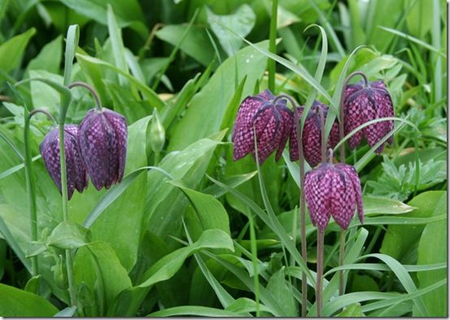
Please report the distance between the lens and the slender curved stem @ (343, 161). (in inches) Use a full sentence.
In camera coordinates, the slender curved stem @ (343, 161) has a depth of 25.1 inches.
Work out how far the plant in grass @ (329, 203) is from the camera's viewpoint. (in inches) Use a full sentence.
Measured from the camera, the plant in grass @ (329, 203) is 23.0 inches away.
For the log: distance between the broad green leaf @ (126, 203) and the light green leaf @ (434, 255)? (in inches) Use a full sentence.
The segment joining the broad green leaf @ (126, 203) and the light green leaf @ (434, 255) has a length of 7.0 inches.
What margin of depth does pixel (118, 103) have over the purple checkered flower @ (104, 146)? (in inches) Use a full sentence.
From the viewpoint, pixel (118, 103) is farther than the purple checkered flower @ (104, 146) by approximately 9.2 inches.
